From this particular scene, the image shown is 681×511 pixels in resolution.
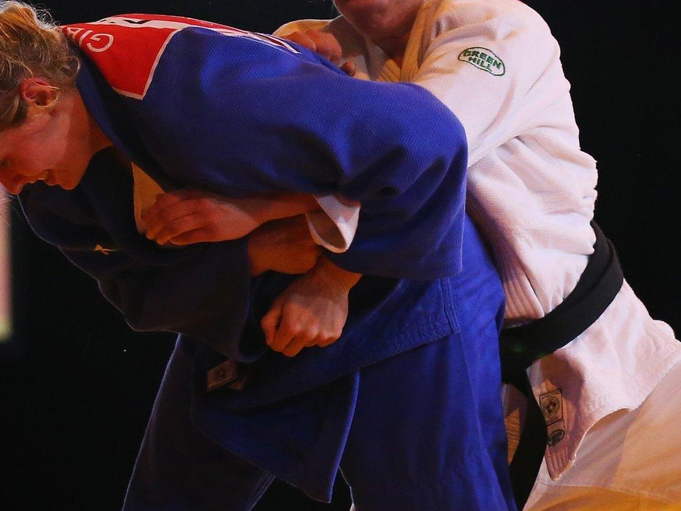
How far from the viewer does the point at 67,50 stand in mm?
2757

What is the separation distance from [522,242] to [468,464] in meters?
0.38

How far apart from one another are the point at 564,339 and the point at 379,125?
77 centimetres

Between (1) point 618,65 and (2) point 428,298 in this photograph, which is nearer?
(2) point 428,298

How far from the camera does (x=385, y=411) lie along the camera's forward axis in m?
2.93

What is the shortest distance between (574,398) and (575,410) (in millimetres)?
15

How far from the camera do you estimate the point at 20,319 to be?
9510 millimetres

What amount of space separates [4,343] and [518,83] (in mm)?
6743

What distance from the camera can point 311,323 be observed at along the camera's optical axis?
9.20 ft

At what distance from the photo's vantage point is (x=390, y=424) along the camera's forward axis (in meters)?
2.92

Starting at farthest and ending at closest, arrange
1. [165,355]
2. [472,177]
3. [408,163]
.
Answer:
[165,355], [472,177], [408,163]

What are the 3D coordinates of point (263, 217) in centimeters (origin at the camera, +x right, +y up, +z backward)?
(-8, 4, -274)

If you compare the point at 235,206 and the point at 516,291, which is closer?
the point at 235,206

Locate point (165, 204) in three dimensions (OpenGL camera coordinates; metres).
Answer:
(-0.19, 0.06, -2.69)

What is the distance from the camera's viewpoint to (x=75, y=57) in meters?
2.77

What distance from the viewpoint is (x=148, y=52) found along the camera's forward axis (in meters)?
2.70

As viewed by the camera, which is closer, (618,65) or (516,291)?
(516,291)

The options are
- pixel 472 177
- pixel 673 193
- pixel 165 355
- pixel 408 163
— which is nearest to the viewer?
pixel 408 163

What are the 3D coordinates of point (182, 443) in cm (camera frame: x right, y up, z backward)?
(-20, -24, -324)

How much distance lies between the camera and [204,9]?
17.5 ft

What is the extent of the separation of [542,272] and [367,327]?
368mm

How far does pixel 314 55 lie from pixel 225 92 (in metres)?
0.41

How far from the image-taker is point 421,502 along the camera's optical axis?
9.47 ft
